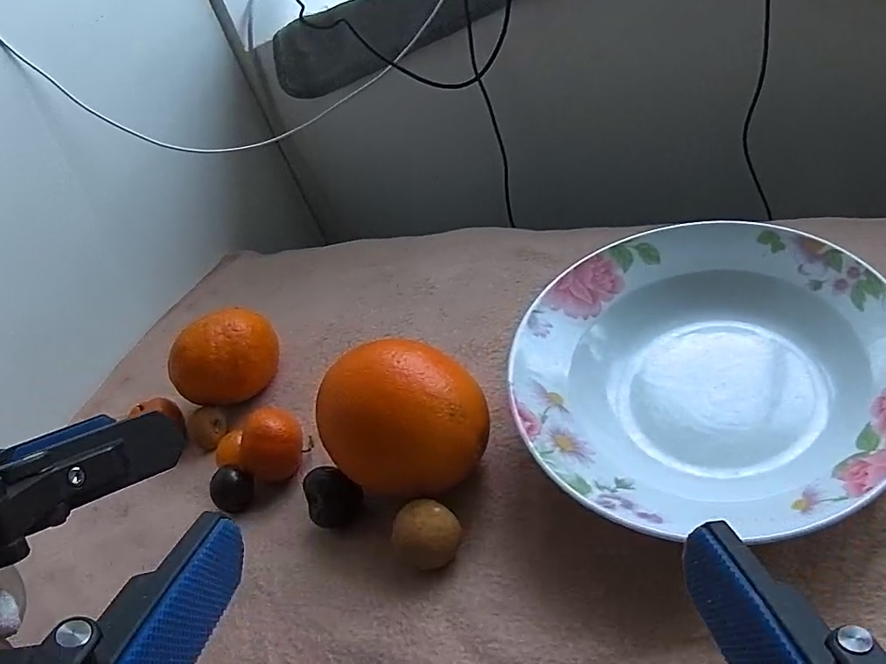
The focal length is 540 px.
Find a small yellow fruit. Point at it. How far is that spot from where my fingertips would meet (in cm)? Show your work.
Where the fingertips would meet: pixel (463, 517), depth ≈ 12.9 cm
Small yellow fruit: pixel (428, 533), depth ≈ 18.8 cm
Forward = object depth − fingertip depth = 18.8 − 12.9 = 5.9 cm
Right of the fingertips ≈ -1.2 cm
Down from the fingertips ≈ 2.3 cm
Straight-line distance = √(forward² + right² + down²) = √(5.9² + (-1.2)² + 2.3²) = 6.4 cm
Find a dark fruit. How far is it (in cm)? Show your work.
Pixel: (335, 501)
Edge pixels: (326, 466), (342, 527)
Span in pixels = √((342 − 326)² + (527 − 466)²) = 63 px
True span ≈ 2.7 cm
Distance = focal length × true span ÷ span in pixels = 540 × 2.7 ÷ 63 = 23.1 cm
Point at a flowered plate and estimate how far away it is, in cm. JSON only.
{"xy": [743, 374], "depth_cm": 21.2}
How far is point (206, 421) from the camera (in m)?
0.30
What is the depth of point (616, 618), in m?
0.16
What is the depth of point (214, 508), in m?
0.26
